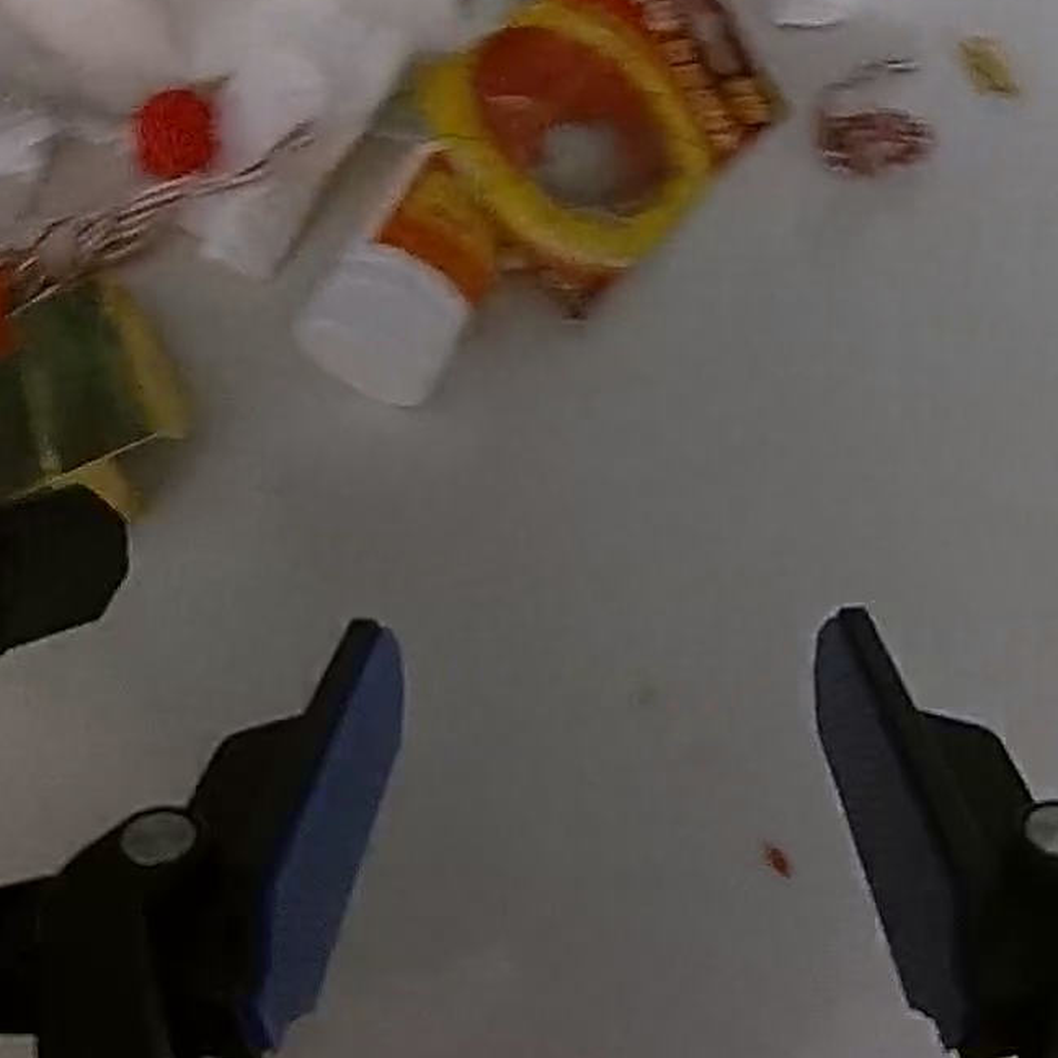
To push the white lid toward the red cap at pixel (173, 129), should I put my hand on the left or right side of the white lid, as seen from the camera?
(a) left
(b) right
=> b
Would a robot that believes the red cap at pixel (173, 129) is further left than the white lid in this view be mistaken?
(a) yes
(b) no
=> b
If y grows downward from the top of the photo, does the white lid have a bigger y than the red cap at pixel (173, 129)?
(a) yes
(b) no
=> a
